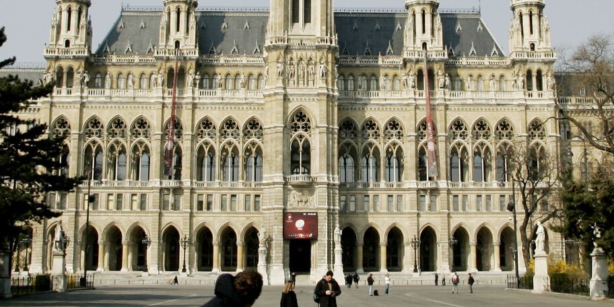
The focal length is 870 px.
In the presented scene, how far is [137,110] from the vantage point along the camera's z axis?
255 ft

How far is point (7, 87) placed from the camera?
33351 mm

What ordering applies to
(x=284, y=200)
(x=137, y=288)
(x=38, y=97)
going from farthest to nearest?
(x=284, y=200) > (x=137, y=288) > (x=38, y=97)

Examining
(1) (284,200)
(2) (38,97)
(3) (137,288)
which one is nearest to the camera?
(2) (38,97)

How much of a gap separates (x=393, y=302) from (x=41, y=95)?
705 inches

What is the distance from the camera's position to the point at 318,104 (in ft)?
250

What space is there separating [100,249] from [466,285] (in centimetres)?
3135

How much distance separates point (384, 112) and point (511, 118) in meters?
11.5

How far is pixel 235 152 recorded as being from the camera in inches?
3100

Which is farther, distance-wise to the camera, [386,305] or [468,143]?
[468,143]

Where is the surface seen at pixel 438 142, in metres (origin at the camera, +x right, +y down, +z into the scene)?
(11.87, -1.02, 79.13)

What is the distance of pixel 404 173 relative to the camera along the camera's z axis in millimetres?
78831

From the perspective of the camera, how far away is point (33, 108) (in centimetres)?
6745

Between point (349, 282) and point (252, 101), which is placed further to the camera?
point (252, 101)

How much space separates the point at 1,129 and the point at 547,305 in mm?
23135

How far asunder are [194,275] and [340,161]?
55.7 ft

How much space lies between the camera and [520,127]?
7974cm

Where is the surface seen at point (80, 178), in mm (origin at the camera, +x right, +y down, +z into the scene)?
(-9948, 1073, 38060)

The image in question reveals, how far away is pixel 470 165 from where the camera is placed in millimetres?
78846

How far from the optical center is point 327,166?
247 feet

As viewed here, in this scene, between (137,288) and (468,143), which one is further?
(468,143)

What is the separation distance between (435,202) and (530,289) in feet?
83.6

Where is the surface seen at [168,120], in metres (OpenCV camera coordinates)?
(-12.41, -2.94, 77.81)
